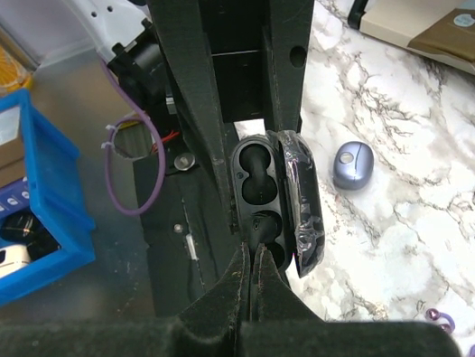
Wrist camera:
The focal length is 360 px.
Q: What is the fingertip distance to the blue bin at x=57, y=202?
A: Approximately 35.5 centimeters.
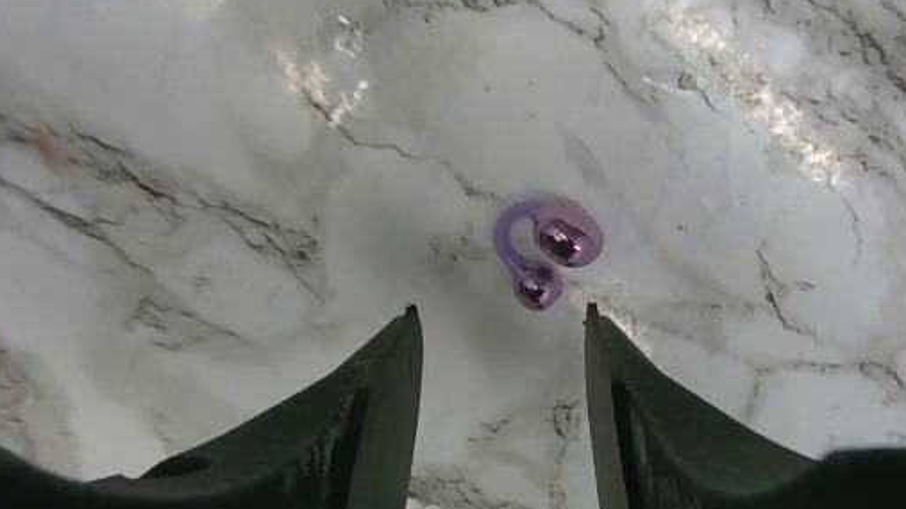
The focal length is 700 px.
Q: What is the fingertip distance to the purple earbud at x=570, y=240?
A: Approximately 4.4 centimeters.
